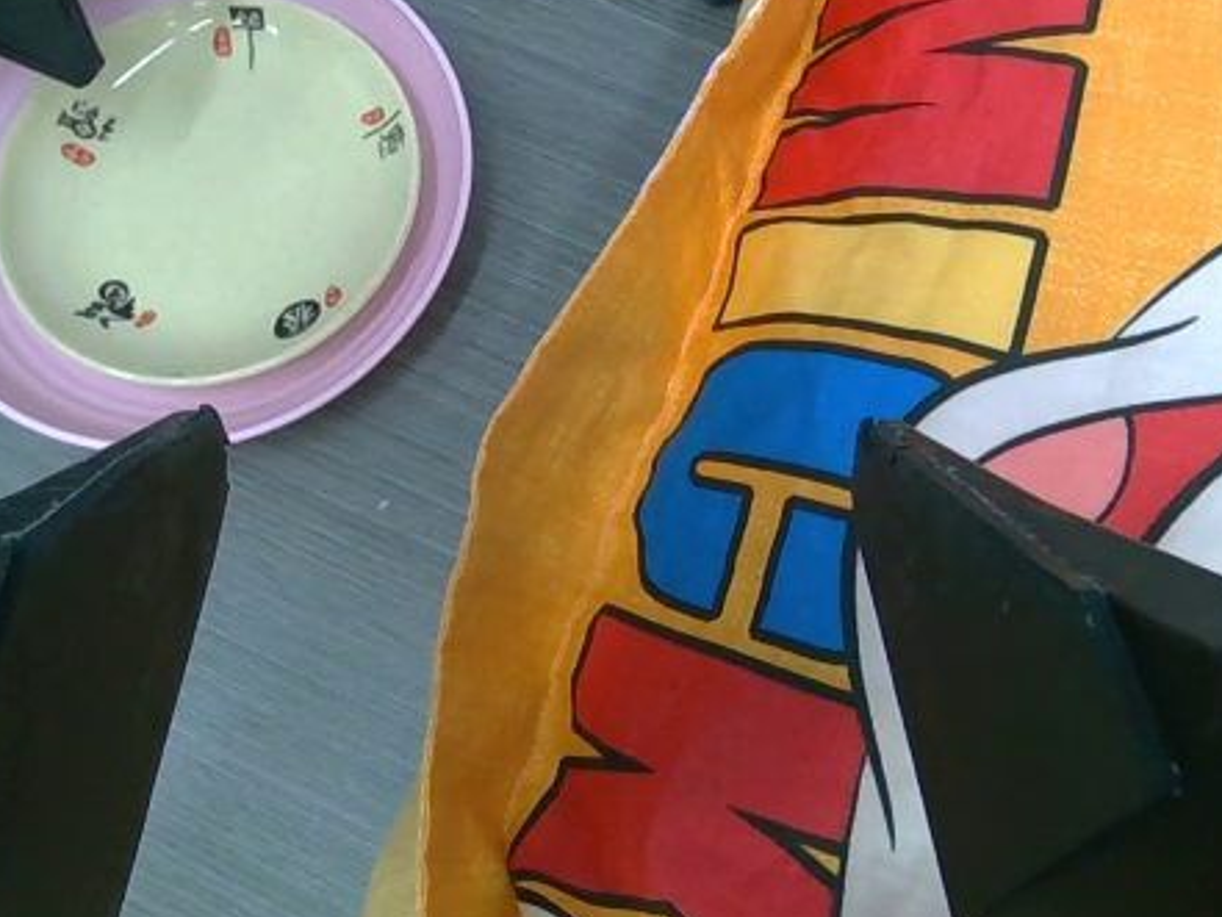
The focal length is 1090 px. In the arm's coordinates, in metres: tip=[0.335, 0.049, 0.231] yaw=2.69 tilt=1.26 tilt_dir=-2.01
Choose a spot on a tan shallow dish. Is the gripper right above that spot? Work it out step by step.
Tan shallow dish: at (200, 209)
Going straight down, the gripper lands at: (542, 547)
Offset right in the picture: about -0.127 m
Offset up in the picture: about 0.140 m
Picture right, in the arm's axes = (cos(yaw), sin(yaw)) = (cos(2.69), sin(2.69)) = (-0.900, 0.436)
Picture up, in the arm's axes = (-sin(yaw), cos(yaw)) = (-0.436, -0.900)
Move = offset right * picture right + offset up * picture up = -0.127 * (-0.900, 0.436) + 0.140 * (-0.436, -0.900) = (0.053, -0.181) m
New position = tip + move = (0.335, 0.049) + (0.053, -0.181) = (0.388, -0.132) m
Length of the move = sqrt(0.053^2 + (-0.181)^2) = 0.189 m
Lined up (within 0.02 m)? 0.189 >= 0.02, so no
